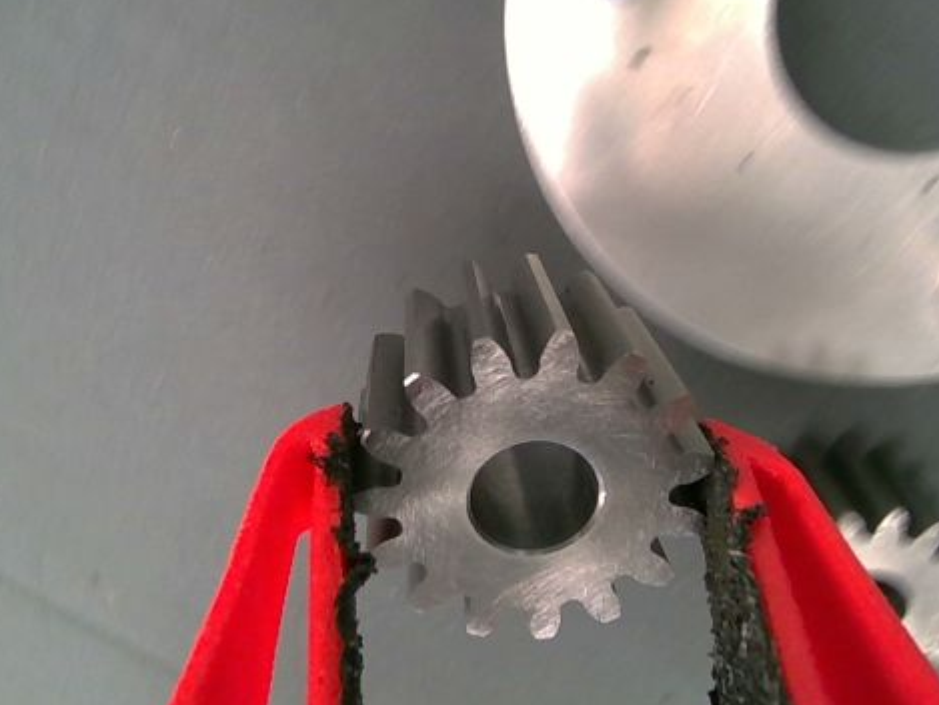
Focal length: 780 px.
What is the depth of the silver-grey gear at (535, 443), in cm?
9.3
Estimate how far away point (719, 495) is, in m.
0.084
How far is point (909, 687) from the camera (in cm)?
6.3
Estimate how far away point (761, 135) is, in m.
0.135
